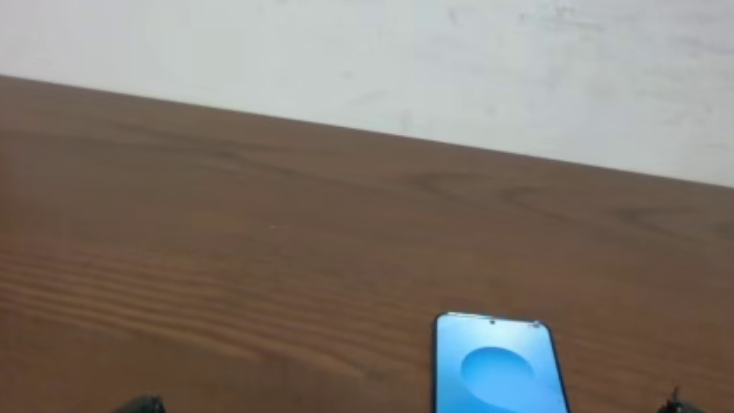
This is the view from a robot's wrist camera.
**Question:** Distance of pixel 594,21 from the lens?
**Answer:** Somewhere near 21.1 in.

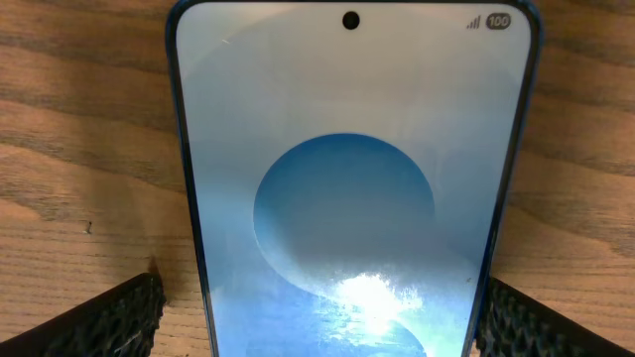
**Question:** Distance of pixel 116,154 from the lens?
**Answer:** Somewhere near 3.3 in.

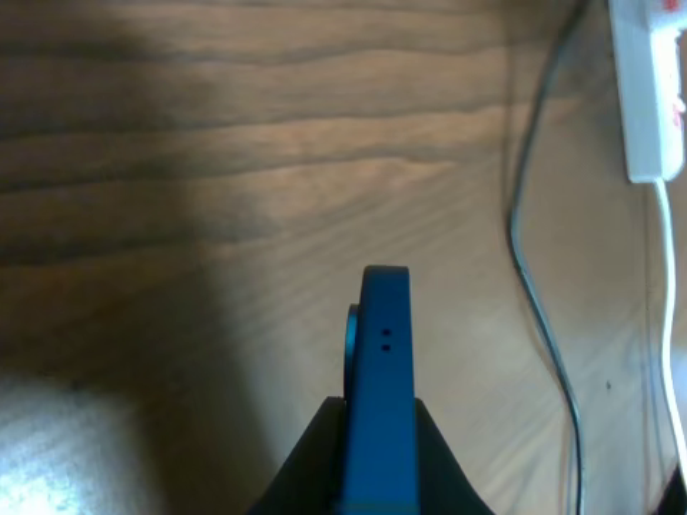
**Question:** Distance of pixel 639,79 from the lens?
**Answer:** Somewhere near 12.0 in.

